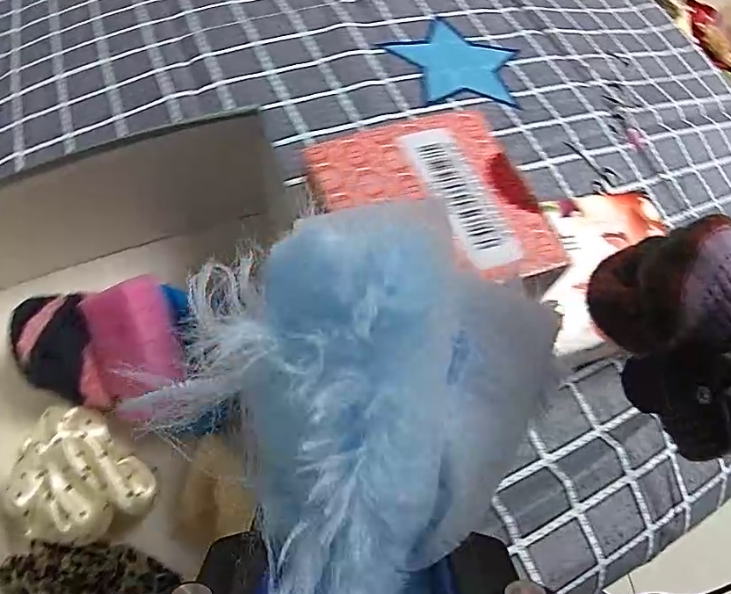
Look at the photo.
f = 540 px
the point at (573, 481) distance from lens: 283 millimeters
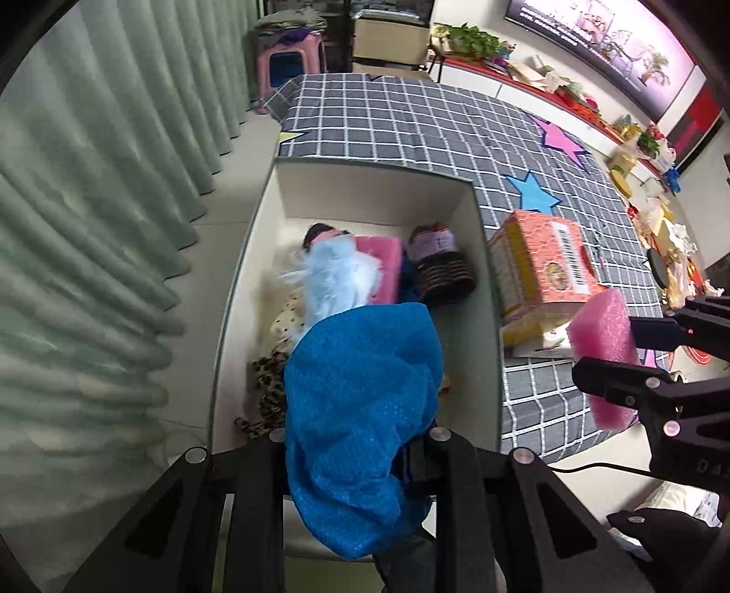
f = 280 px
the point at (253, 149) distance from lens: 1079 millimeters
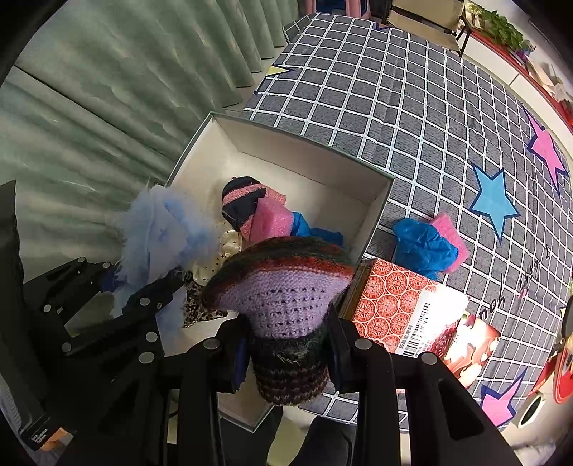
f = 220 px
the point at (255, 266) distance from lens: 78 millimeters
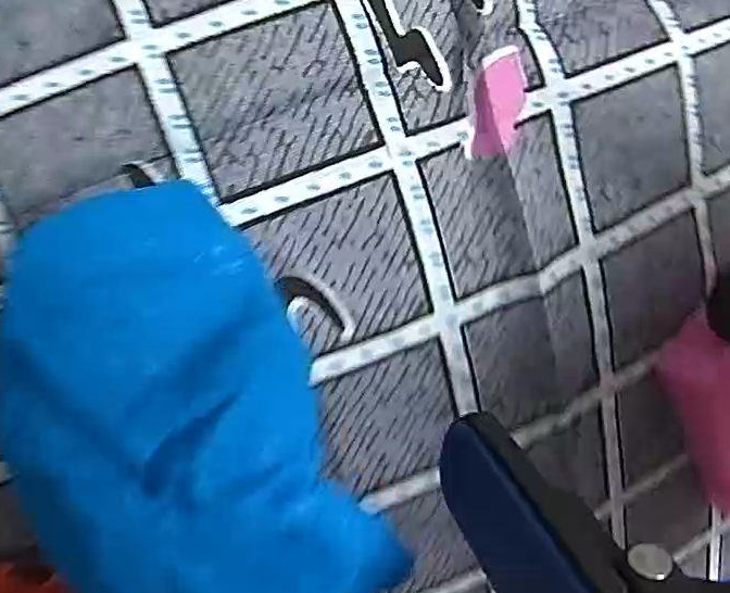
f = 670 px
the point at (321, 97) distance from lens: 139 millimeters
